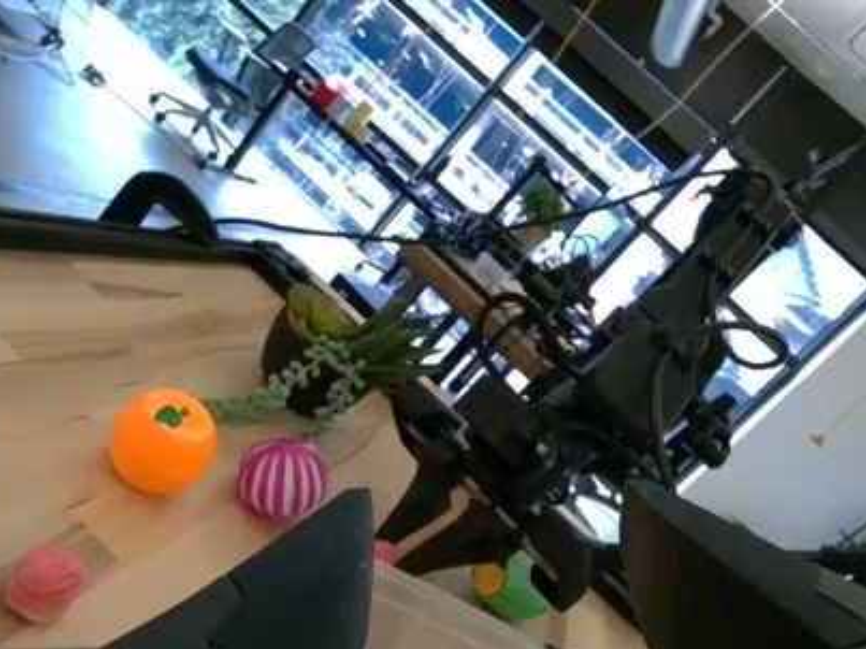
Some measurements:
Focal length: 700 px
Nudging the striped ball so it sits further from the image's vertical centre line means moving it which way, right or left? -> left
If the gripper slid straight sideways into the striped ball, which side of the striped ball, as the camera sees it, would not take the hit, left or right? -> left
